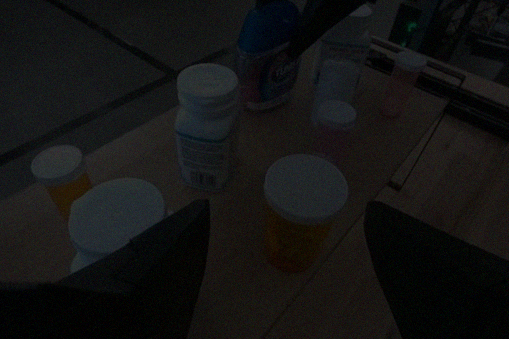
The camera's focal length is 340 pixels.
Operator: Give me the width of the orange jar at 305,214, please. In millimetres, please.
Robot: about 41 mm
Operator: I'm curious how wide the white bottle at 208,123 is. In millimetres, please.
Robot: about 40 mm
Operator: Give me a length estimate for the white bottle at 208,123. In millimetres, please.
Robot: about 92 mm
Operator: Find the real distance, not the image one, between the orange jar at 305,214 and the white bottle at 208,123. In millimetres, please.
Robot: about 89 mm
